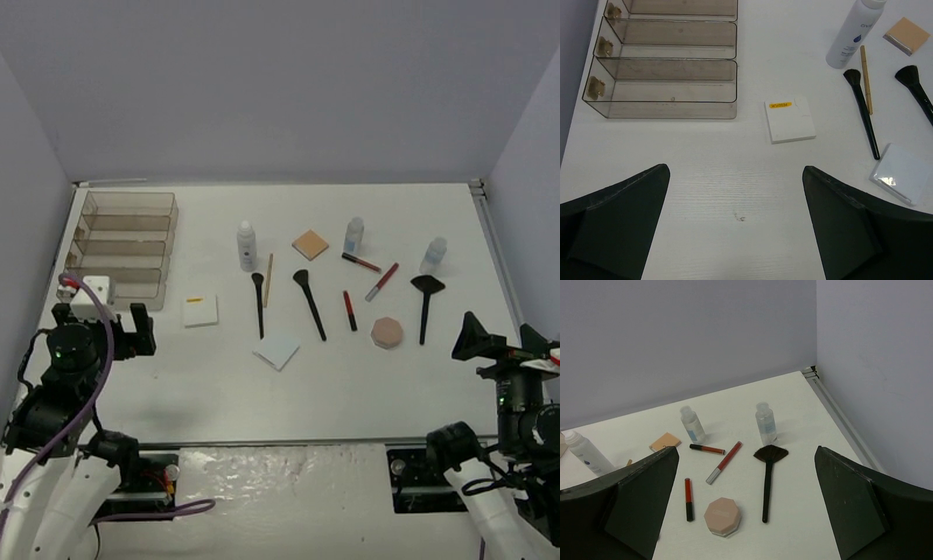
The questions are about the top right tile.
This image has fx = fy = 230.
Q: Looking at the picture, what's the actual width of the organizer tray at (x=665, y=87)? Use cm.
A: About 9.5 centimeters across.
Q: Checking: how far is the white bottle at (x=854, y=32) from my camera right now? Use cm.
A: That's 35.2 centimeters.
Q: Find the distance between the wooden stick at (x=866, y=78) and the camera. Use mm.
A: The depth is 422 millimeters.
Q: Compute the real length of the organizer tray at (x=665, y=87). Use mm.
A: 237 millimeters end to end.
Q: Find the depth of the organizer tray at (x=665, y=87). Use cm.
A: I'd say 40.7 centimeters.
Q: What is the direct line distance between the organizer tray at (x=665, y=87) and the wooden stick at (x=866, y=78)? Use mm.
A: That's roughly 371 millimeters.
